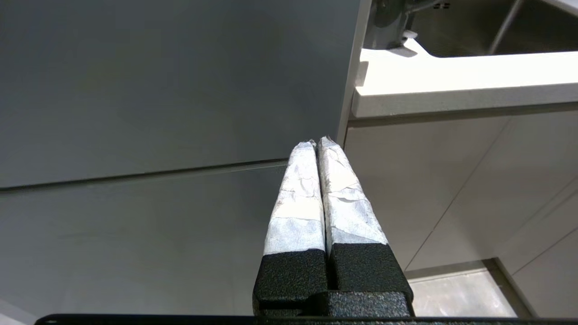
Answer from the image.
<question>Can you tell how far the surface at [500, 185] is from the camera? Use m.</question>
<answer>It's roughly 0.706 m from the lens.</answer>
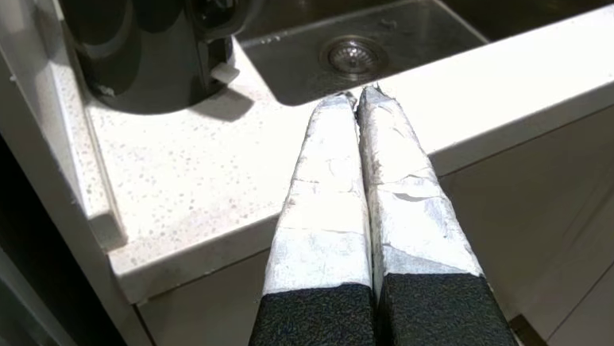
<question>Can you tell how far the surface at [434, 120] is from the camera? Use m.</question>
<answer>It's roughly 0.457 m from the lens.</answer>
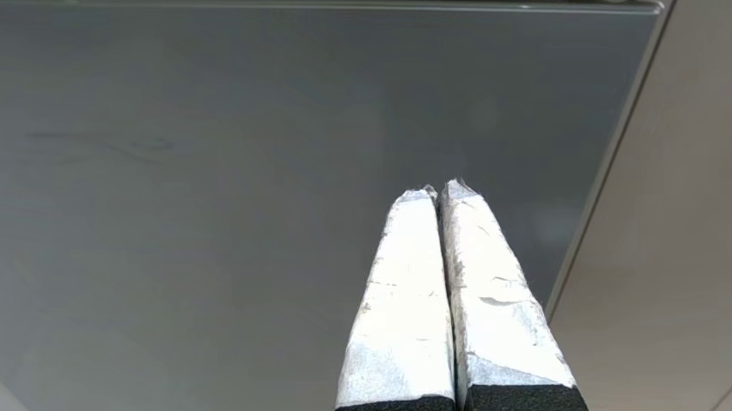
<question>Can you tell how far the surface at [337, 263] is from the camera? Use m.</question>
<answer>It's roughly 0.502 m from the lens.</answer>
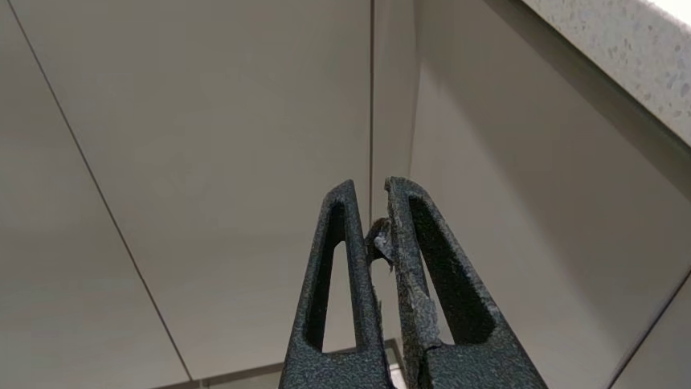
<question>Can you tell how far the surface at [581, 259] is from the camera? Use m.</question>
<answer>It's roughly 0.326 m from the lens.</answer>
